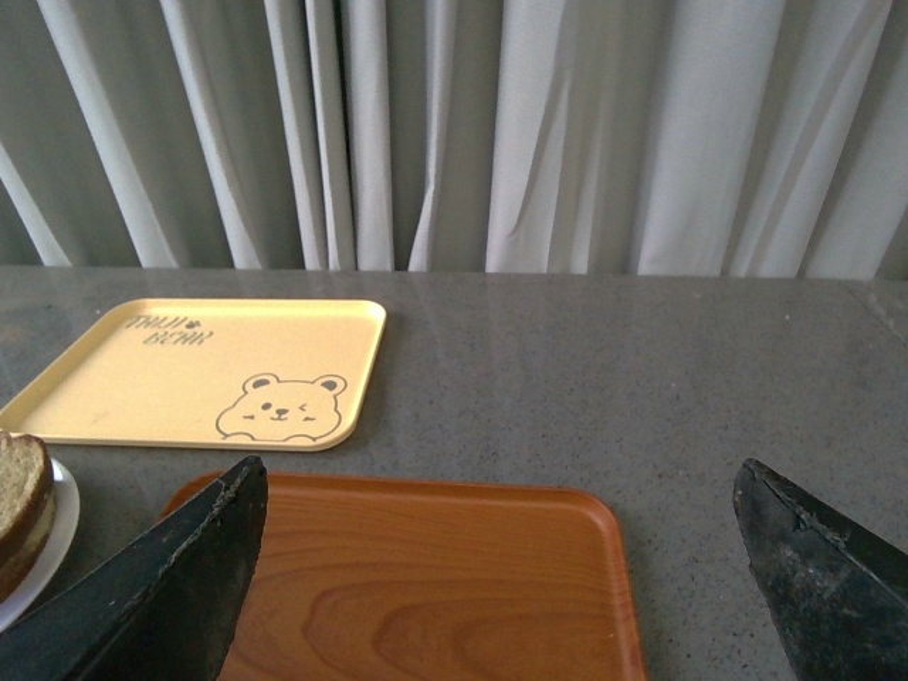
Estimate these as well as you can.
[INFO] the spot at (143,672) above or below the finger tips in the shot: below
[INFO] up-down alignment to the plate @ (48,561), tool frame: 20.6 cm down
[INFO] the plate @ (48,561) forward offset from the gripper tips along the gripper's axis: 14.6 cm
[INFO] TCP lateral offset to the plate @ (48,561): 24.8 cm left
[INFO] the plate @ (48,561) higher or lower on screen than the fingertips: lower
